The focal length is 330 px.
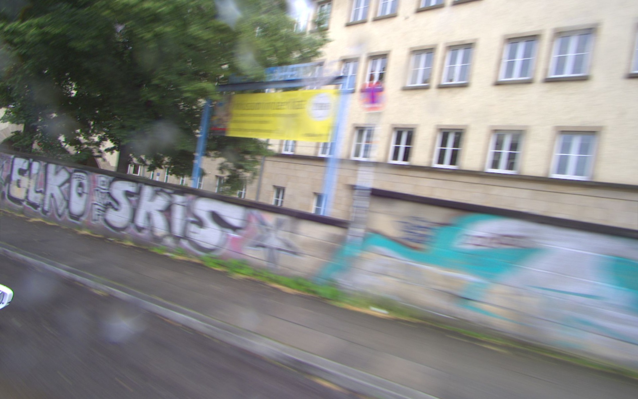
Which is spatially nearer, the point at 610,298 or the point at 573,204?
the point at 610,298

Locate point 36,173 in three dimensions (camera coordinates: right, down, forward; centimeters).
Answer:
(-797, -95, 921)

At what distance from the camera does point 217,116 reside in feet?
27.5

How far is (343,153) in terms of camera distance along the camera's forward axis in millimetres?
18606

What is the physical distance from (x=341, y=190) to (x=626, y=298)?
15.1 meters

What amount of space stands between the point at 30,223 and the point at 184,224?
17.9ft

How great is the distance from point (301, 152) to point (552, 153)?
1289 cm

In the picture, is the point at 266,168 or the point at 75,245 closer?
the point at 75,245

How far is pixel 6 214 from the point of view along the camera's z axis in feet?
31.7

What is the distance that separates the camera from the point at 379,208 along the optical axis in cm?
493

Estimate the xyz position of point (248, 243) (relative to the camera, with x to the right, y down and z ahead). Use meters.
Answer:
(-1.29, 0.61, 5.89)

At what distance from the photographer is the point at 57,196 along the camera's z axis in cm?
869

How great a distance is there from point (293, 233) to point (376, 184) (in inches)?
485

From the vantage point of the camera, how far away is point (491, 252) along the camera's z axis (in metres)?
4.23

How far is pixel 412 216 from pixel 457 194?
1126 centimetres

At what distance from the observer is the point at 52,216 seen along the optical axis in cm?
875

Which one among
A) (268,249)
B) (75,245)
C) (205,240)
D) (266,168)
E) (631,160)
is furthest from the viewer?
(266,168)

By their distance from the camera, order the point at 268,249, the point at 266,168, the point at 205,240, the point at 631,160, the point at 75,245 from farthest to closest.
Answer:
the point at 266,168 → the point at 631,160 → the point at 75,245 → the point at 205,240 → the point at 268,249

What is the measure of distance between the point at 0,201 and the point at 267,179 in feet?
44.8

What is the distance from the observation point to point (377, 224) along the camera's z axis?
4919mm

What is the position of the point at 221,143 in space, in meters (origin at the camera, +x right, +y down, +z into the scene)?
(-2.80, -1.76, 9.28)

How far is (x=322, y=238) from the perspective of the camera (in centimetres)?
528

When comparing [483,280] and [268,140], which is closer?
[483,280]
